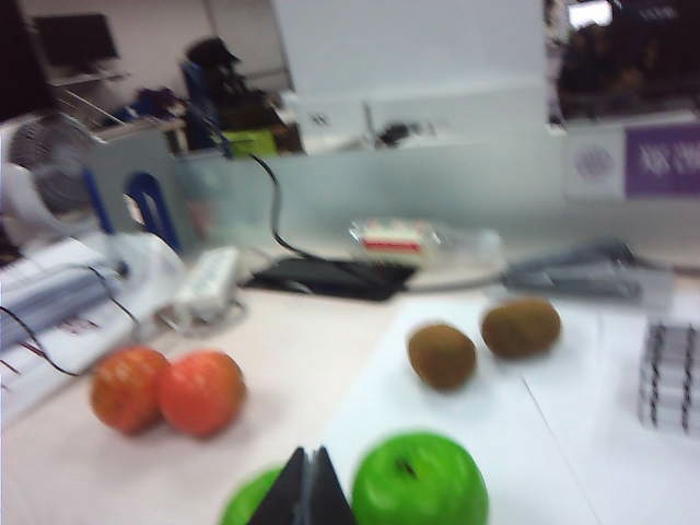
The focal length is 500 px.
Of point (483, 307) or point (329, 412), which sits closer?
point (329, 412)

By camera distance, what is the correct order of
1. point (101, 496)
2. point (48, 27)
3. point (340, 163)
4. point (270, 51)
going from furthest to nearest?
point (270, 51) > point (48, 27) > point (340, 163) > point (101, 496)

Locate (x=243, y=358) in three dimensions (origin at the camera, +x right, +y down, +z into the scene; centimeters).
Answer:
(-12.9, 11.1, 56.9)

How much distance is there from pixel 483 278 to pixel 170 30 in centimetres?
493.0

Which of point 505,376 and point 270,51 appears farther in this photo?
point 270,51

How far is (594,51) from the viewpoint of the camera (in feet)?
8.736

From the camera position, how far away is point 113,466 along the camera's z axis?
1.459 ft

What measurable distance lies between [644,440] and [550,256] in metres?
0.233

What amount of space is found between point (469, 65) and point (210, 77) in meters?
1.876

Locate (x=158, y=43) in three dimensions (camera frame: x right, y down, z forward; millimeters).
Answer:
(-1792, -1969, 4520)

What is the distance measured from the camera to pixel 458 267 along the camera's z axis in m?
0.665

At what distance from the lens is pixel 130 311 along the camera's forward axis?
0.650 meters

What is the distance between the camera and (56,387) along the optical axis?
1.885 ft

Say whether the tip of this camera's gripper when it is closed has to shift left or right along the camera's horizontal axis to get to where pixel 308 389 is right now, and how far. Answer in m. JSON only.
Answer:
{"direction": "left", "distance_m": 0.038}

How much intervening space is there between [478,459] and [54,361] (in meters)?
0.506

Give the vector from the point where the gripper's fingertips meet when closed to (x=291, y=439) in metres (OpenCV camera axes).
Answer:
(-0.047, 0.116, 0.334)

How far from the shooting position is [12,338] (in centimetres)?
64.7

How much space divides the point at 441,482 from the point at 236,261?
574mm

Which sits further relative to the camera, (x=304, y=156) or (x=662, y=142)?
(x=304, y=156)

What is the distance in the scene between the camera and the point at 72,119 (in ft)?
3.258

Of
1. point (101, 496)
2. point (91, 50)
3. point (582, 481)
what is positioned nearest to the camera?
point (582, 481)

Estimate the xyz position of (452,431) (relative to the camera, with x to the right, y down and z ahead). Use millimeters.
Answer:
(77, 136, 399)

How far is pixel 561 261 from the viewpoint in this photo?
0.537 m

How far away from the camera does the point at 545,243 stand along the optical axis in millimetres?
630

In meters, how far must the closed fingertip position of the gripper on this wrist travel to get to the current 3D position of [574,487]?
0.303

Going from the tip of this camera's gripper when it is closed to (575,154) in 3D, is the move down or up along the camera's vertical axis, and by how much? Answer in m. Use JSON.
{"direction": "up", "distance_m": 0.156}

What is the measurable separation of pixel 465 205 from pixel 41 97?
1230mm
